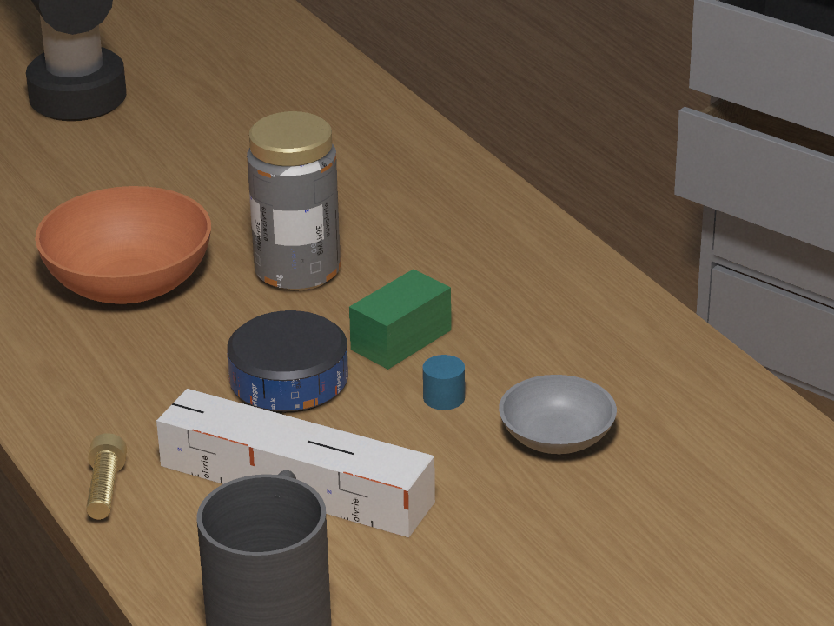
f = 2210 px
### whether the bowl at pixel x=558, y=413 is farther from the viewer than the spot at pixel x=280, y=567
yes

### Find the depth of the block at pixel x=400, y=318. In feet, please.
5.2

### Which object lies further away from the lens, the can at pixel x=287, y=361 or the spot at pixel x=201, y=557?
can at pixel x=287, y=361

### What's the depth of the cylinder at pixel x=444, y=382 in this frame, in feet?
5.0

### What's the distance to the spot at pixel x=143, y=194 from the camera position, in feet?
5.6

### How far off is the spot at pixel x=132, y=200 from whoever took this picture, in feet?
5.7

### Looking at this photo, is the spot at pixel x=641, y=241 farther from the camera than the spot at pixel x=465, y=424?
yes

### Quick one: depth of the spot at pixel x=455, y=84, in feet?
12.3

